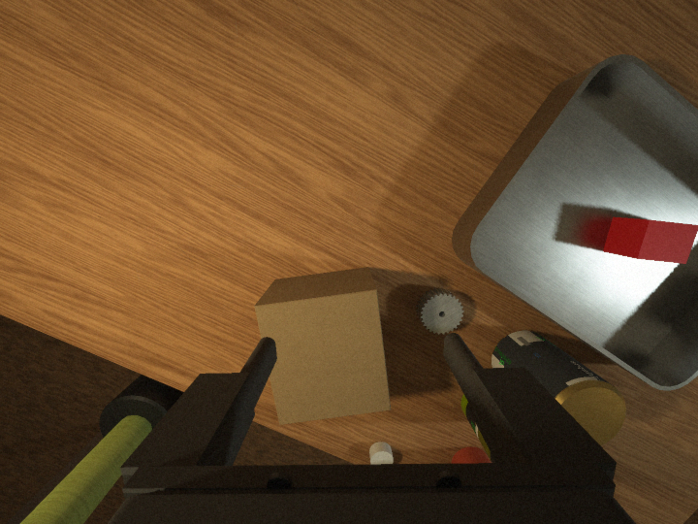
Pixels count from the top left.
how far away is the gear at (439, 311) from the box at (325, 345)
(Unit: cm) -> My estimate is 14.3 cm.
how far away is the block at (650, 240) from the can at (565, 382)
(Unit: cm) -> My estimate is 17.5 cm.
how far away is the cap at (381, 453) from the bin at (575, 208)
(Unit: cm) -> My estimate is 37.9 cm.
how far away is the surface at (383, 259) from the surface at (645, 424)
(Unit: cm) -> My estimate is 43.2 cm.
